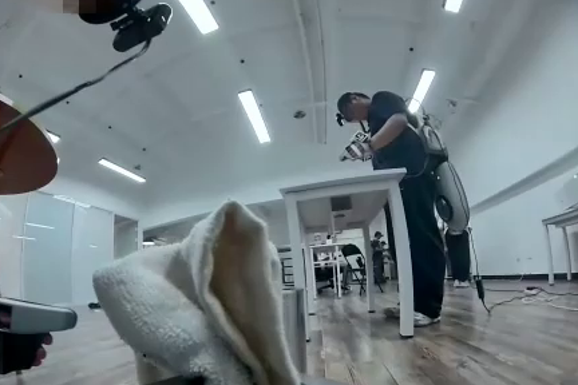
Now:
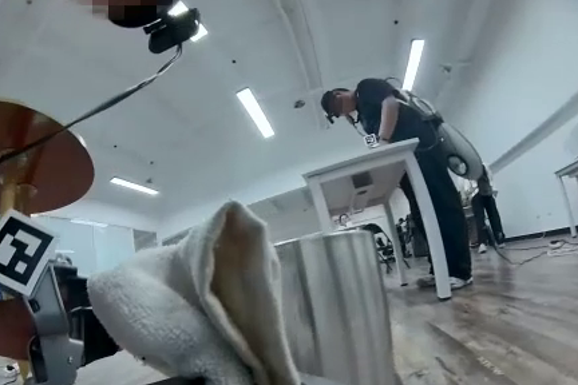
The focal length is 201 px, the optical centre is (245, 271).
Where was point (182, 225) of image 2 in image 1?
[167, 217]
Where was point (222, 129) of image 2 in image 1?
[220, 127]
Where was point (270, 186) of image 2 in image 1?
[259, 192]
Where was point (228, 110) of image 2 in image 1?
[228, 109]
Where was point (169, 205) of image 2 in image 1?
[155, 195]
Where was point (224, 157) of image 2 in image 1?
[217, 155]
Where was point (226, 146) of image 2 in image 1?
[221, 145]
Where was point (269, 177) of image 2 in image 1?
[259, 182]
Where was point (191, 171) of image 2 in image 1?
[183, 165]
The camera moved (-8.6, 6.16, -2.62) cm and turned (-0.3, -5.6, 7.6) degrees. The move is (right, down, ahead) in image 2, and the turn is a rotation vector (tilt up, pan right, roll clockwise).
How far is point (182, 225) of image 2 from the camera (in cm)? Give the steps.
In image 1: (167, 217)
Lens distortion: small
With the camera's turn undone = (167, 217) rotated by (0.3, 5.6, -7.6) degrees = (182, 227)
Parallax in y = 227 - 225 = 2 px, too small to triangulate
Depth by eye ≈ 577.4 cm
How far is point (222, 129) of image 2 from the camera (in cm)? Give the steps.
In image 1: (220, 127)
Lens distortion: too large to triangulate
Depth by eye ≈ 389.6 cm
